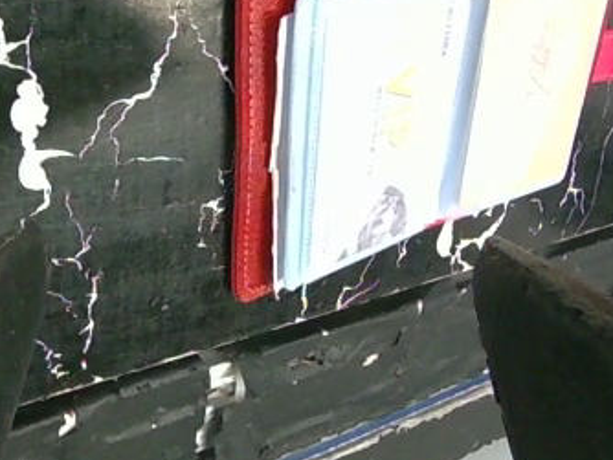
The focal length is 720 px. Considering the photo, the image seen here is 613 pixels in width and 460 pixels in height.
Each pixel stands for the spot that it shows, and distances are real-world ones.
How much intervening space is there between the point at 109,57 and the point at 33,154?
29 millimetres

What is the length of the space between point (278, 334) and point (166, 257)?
0.224 feet

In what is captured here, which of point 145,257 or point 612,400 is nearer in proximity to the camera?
point 612,400

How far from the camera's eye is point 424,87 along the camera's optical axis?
0.22 meters

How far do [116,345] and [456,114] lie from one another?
129mm

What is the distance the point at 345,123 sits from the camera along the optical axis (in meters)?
0.21

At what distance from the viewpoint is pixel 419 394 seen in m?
0.34

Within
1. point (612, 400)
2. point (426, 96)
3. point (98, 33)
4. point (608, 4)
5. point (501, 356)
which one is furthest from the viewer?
point (608, 4)

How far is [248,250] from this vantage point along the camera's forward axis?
21.9 centimetres

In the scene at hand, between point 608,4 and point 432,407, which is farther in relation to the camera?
point 432,407

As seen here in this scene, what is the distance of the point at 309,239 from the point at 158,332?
5.4 centimetres

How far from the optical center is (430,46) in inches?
8.38

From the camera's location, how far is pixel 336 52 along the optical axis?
0.19 metres

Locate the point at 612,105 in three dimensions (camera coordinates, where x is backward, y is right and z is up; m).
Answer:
(-0.311, 0.131, 0.054)

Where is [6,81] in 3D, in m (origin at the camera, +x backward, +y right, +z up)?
(-0.154, -0.067, 0.033)

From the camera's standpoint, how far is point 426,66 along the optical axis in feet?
0.71

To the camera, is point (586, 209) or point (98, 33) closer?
point (98, 33)

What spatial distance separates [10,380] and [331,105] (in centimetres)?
11.1

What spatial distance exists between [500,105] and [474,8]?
4.1cm

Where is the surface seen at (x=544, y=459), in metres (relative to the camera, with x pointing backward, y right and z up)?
(-0.117, 0.036, -0.035)

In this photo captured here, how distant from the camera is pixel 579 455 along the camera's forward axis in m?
0.10

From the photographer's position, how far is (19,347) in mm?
134

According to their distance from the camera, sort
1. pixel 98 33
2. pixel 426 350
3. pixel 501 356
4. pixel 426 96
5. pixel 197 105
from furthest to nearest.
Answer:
pixel 426 350, pixel 426 96, pixel 197 105, pixel 98 33, pixel 501 356
